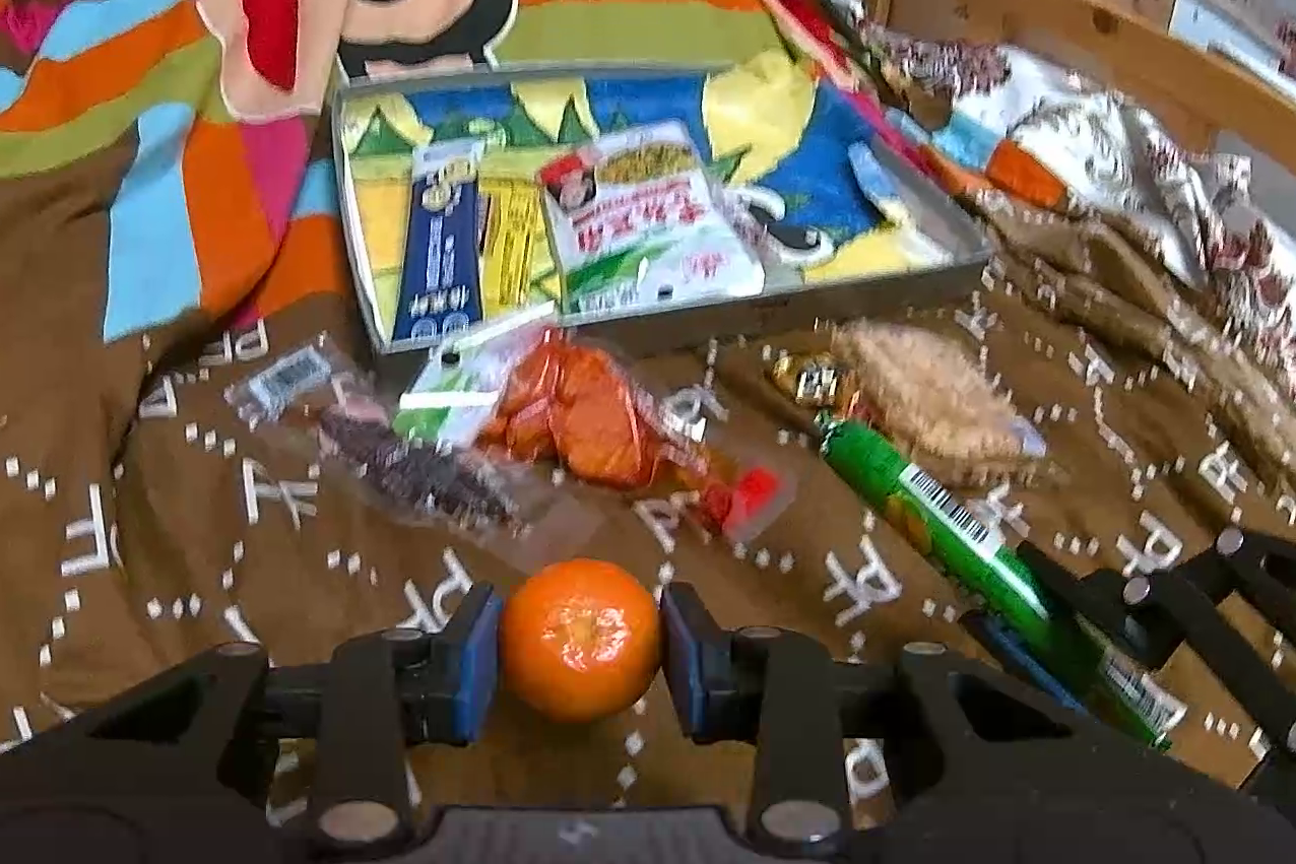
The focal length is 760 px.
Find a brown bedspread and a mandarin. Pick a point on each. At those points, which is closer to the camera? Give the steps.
Brown bedspread: pixel (17, 529), depth ≈ 17.1 cm
Mandarin: pixel (581, 653), depth ≈ 13.1 cm
Comparison: 13.1 < 17.1
Closer to the camera: mandarin
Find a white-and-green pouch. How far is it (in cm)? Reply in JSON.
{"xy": [647, 224], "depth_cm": 36.4}
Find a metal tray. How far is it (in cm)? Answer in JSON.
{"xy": [931, 285], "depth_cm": 37.7}
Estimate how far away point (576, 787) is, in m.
0.174
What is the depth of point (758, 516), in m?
0.268
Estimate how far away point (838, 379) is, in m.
0.320
